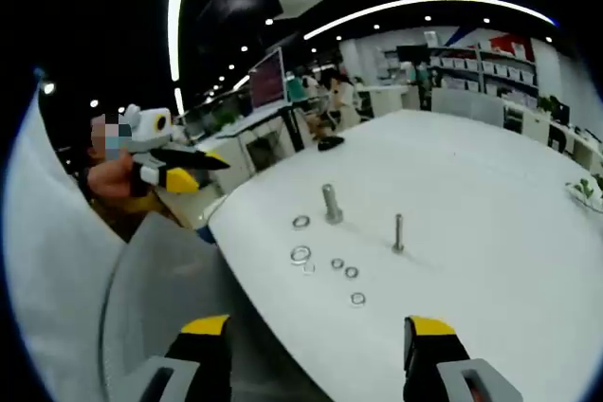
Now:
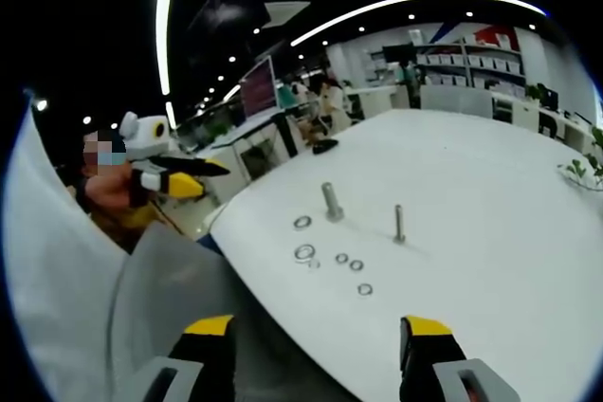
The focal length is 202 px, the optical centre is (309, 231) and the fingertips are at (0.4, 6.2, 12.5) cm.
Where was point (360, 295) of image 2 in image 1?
[353, 304]
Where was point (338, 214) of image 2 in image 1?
[337, 217]
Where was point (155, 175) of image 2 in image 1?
[154, 170]
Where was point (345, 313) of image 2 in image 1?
[337, 321]
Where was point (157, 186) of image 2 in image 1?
[156, 180]
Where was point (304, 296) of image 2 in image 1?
[297, 300]
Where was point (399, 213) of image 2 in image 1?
[399, 223]
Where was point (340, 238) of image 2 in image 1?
[338, 242]
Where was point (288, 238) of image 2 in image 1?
[285, 237]
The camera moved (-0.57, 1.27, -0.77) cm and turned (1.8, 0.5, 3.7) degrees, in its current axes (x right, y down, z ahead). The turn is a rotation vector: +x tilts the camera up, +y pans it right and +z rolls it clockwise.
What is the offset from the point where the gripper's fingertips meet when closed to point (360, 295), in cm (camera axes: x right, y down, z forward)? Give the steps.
In image 1: (353, 304)
Lens distortion: too large to triangulate
Depth ~ 23.1 cm
Right of the camera ~ 6.1 cm
Down from the camera ~ 7.8 cm
Offset = (right, down, depth) - fingertips = (6.1, 7.8, 23.1) - (0.4, 6.2, 12.5) = (5.7, 1.6, 10.6) cm
Between the fingers? no
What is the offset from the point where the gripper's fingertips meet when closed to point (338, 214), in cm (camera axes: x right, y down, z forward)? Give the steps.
In image 1: (337, 217)
Lens distortion: small
With the camera's turn undone = (337, 217) rotated by (-1.8, -0.5, -3.7) degrees = (334, 222)
Parallax in y = 222 - 214 = 8 px, too small to triangulate
Depth ~ 35.2 cm
Right of the camera = (x - centre x) * depth / focal length = (338 - 309) * 35.2 / 202 = 5.1 cm
Down from the camera = (y - centre y) * depth / focal length = (214 - 231) * 35.2 / 202 = -3.0 cm
Offset = (right, down, depth) - fingertips = (5.1, -3.0, 35.2) - (0.4, 6.2, 12.5) = (4.7, -9.2, 22.7) cm
Between the fingers? no
